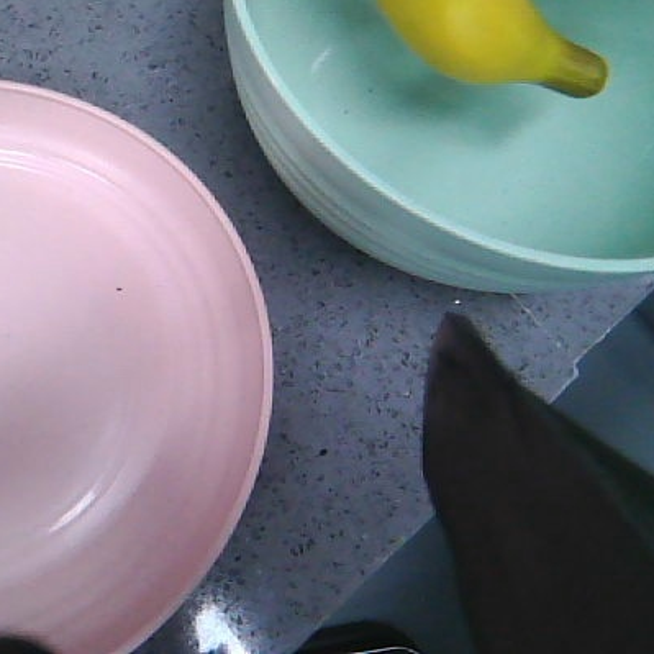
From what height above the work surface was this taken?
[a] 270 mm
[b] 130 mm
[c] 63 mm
a
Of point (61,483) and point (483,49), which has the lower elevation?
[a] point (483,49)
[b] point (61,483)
b
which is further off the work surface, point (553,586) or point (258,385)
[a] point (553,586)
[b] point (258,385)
a
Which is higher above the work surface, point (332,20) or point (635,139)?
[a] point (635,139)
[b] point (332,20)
a
